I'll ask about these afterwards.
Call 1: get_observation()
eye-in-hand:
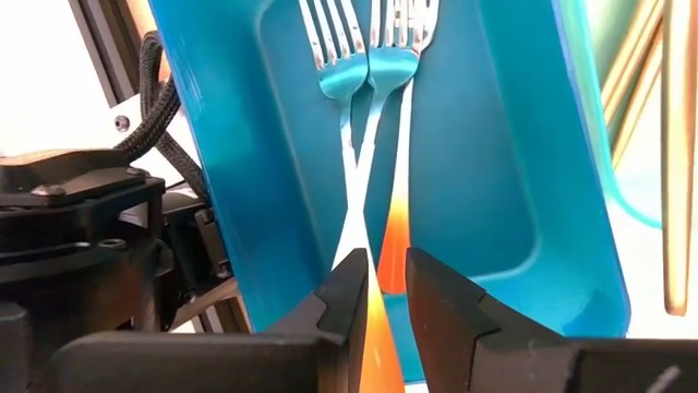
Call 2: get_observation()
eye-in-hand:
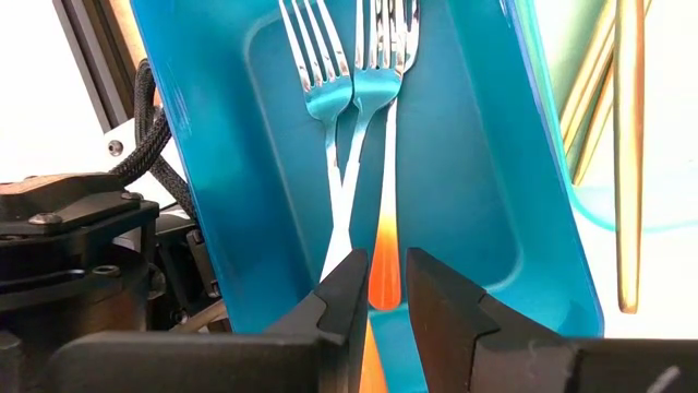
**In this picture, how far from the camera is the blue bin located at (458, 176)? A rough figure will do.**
approx. 18 cm

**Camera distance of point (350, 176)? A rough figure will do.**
approx. 18 cm

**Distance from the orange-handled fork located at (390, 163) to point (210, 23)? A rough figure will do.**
approx. 11 cm

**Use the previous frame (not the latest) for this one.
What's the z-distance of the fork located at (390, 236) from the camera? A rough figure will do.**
approx. 18 cm

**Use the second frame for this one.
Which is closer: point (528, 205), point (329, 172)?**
point (528, 205)

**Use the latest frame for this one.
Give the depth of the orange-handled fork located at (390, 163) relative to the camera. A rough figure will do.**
approx. 18 cm

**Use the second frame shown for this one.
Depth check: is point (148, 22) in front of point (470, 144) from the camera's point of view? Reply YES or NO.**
YES

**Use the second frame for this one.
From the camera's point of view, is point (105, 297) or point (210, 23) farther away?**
point (210, 23)

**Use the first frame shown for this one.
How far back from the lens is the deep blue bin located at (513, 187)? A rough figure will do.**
approx. 17 cm

